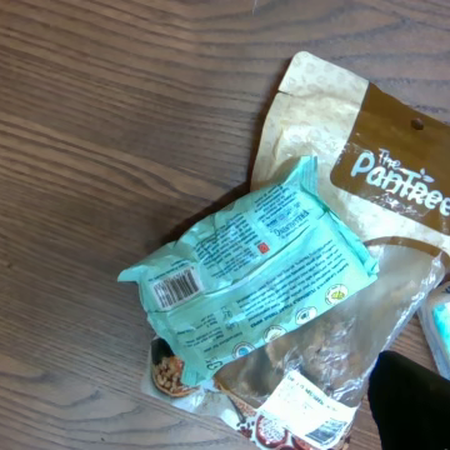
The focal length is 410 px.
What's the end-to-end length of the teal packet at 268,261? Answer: ~11.6 cm
